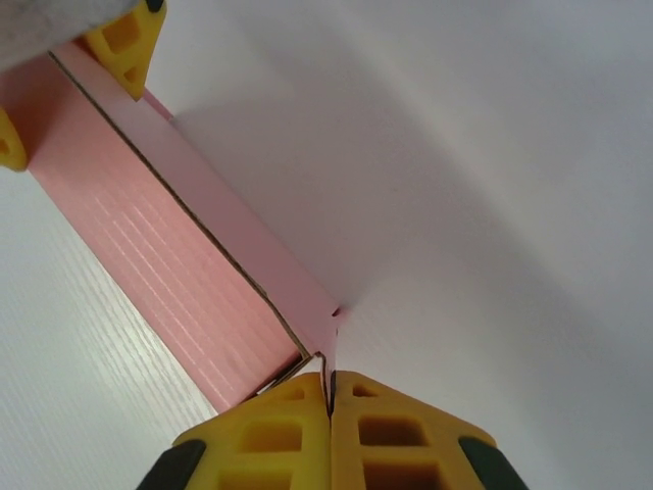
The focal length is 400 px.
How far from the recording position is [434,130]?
20.9 centimetres

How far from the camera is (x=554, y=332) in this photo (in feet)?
0.631

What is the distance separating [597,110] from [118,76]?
219mm

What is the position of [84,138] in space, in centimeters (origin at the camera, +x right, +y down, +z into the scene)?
(-6.2, -2.7, 10.0)

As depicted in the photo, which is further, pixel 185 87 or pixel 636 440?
pixel 185 87

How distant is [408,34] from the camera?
0.708 ft

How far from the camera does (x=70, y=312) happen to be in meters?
0.212

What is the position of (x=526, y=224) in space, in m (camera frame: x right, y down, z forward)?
(0.100, -0.010, 0.199)

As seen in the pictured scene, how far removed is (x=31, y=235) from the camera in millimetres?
219

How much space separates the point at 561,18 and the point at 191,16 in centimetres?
20.4

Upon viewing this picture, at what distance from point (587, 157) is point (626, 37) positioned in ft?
0.226

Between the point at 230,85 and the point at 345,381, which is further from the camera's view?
the point at 230,85

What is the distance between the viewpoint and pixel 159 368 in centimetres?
20.5

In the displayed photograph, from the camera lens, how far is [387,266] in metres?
0.202

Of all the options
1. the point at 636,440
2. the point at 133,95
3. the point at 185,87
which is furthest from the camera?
the point at 185,87

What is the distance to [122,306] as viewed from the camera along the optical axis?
0.691 ft

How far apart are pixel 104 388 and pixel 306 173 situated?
0.507 ft

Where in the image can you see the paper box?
(174, 256)
